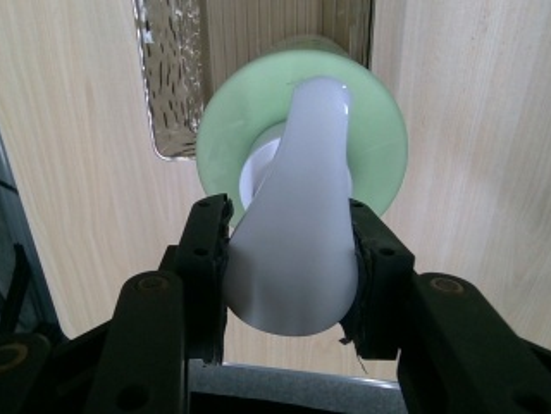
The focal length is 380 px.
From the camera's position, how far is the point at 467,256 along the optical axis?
0.380 meters

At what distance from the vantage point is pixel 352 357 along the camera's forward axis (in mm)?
451

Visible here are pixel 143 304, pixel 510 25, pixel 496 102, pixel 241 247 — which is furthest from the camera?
pixel 496 102

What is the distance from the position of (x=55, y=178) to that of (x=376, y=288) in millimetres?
413

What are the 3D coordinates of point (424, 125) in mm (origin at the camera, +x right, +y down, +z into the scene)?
(127, -70, 331)

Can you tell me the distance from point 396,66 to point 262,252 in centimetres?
27.8

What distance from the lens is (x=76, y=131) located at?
1.208ft

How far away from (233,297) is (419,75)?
29.0cm

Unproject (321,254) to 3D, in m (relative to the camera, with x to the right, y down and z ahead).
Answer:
(0.010, 0.011, 0.085)

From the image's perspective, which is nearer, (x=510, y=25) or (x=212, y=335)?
(x=212, y=335)

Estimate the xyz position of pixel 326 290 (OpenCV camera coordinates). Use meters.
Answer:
(0.011, 0.018, 0.084)

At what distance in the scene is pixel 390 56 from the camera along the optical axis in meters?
0.311

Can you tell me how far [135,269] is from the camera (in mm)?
434

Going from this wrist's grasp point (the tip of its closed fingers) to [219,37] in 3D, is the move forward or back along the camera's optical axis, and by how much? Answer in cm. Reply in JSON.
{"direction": "forward", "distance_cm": 20.1}

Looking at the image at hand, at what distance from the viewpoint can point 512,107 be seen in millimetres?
319

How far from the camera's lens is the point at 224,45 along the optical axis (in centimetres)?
31.7

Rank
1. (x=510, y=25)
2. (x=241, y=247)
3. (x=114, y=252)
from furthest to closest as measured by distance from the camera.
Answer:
1. (x=114, y=252)
2. (x=510, y=25)
3. (x=241, y=247)

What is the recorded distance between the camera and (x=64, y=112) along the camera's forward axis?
0.361m

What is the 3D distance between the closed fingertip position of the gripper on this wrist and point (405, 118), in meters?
0.257

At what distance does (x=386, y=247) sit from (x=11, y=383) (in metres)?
0.072

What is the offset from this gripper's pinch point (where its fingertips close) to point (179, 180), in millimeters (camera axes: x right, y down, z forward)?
(-99, -35, 264)

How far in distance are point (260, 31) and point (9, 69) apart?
25.5 centimetres

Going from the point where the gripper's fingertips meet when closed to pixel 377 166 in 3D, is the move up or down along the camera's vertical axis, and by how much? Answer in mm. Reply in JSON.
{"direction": "up", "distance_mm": 26}

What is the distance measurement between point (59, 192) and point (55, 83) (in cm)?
12.0

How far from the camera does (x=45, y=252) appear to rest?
440 millimetres

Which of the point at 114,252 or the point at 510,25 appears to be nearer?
the point at 510,25
